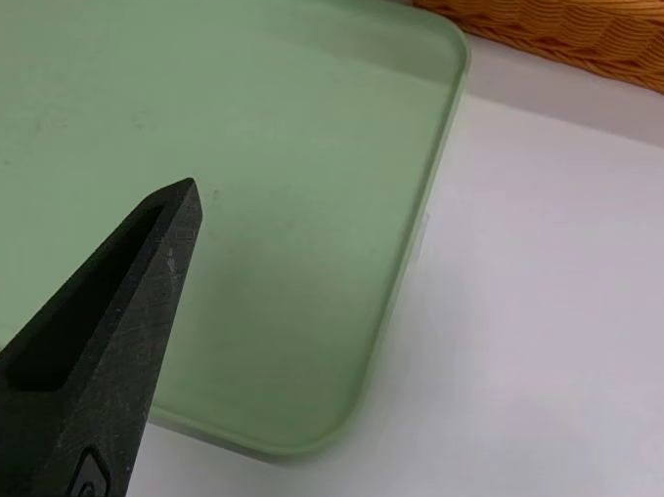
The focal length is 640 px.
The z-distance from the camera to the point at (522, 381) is 30 centimetres.
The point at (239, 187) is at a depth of 35 centimetres.
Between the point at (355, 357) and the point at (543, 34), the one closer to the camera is the point at (355, 357).
